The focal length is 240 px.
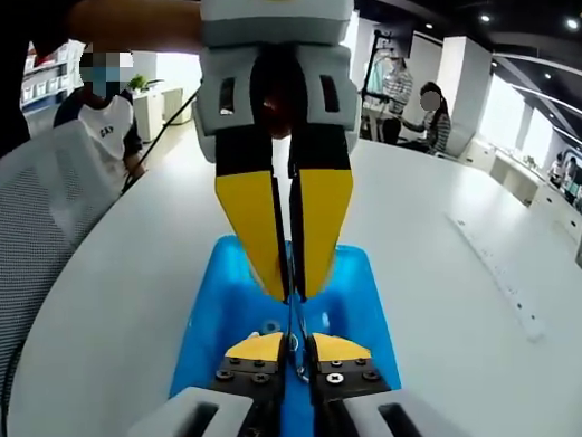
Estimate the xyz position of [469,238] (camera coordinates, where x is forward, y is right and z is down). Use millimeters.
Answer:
(320, 306, 31)

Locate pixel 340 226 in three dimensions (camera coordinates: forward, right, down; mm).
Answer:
(84, 18, 3)

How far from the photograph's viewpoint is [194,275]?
21.2 centimetres

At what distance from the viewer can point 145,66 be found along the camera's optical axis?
308.6 centimetres

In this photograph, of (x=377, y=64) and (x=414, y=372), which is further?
(x=377, y=64)

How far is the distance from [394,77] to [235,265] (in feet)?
7.468

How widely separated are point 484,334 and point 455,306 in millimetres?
52

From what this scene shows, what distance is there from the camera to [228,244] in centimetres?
18.1

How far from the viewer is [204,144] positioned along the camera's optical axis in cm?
9.2

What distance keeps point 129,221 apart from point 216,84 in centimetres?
25.8

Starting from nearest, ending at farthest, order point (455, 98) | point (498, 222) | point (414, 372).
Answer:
point (414, 372)
point (498, 222)
point (455, 98)

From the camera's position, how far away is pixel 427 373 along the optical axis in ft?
0.465

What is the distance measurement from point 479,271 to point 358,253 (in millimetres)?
231

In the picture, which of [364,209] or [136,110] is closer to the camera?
[364,209]

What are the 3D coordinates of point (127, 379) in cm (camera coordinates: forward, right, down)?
(11.3, -12.5, 11.8)

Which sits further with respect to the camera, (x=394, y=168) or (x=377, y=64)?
(x=377, y=64)

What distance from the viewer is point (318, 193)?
3.30 inches

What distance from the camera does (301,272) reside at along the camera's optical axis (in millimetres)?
82

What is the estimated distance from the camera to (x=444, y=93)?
3.106 metres

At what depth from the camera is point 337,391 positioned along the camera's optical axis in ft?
0.194

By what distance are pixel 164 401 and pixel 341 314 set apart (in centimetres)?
16.0

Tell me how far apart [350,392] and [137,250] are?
0.256 m

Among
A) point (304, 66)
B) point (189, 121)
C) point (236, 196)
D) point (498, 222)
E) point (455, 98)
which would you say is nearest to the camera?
point (236, 196)
